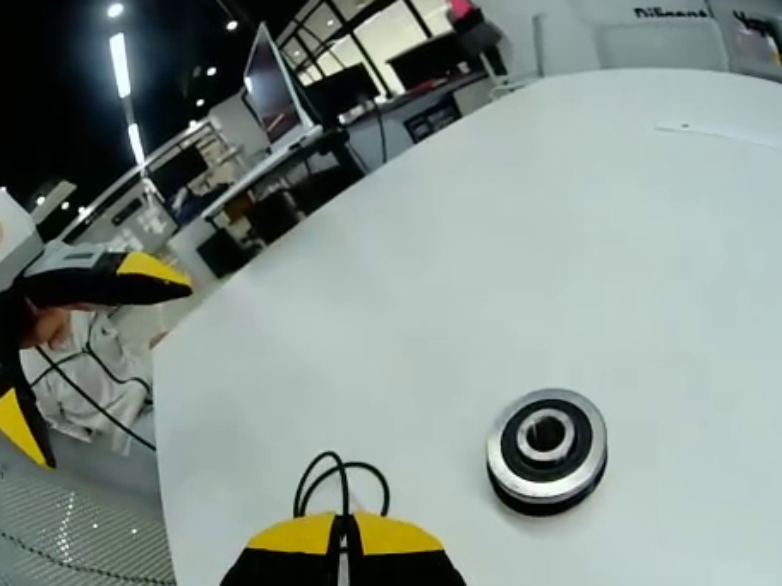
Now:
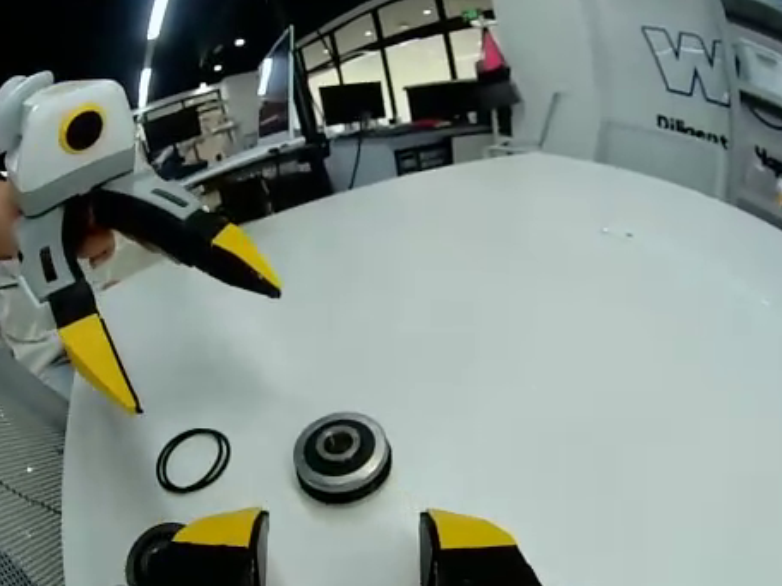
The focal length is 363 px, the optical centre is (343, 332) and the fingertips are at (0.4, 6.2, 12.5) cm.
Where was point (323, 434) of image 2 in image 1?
[523, 423]
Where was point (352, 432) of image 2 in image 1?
[556, 415]
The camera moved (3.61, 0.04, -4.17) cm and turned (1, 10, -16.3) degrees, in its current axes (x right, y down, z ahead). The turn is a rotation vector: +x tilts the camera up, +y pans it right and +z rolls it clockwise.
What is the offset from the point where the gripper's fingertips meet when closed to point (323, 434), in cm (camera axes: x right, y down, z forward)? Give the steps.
In image 1: (523, 423)
Lens distortion: too large to triangulate
Depth: about 15.7 cm
Right of the camera = (x - centre x) * depth / focal length = (323 - 343) * 15.7 / 363 = -0.9 cm
Down from the camera = (y - centre y) * depth / focal length = (434 - 332) * 15.7 / 363 = 4.4 cm
From the fingertips = (right, down, depth) - fingertips = (-0.9, 4.4, 15.7) - (0.4, 6.2, 12.5) = (-1.3, -1.8, 3.2) cm
If I closed now, would that point be between the fingertips? no
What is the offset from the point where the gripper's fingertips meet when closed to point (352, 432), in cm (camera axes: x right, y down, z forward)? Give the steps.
In image 1: (556, 415)
Lens distortion: too large to triangulate
Depth: about 15.4 cm
Right of the camera = (x - centre x) * depth / focal length = (352 - 343) * 15.4 / 363 = 0.4 cm
Down from the camera = (y - centre y) * depth / focal length = (432 - 332) * 15.4 / 363 = 4.2 cm
From the fingertips = (right, down, depth) - fingertips = (0.4, 4.2, 15.4) - (0.4, 6.2, 12.5) = (0.0, -2.0, 2.9) cm
If I closed now, would that point be between the fingertips? no
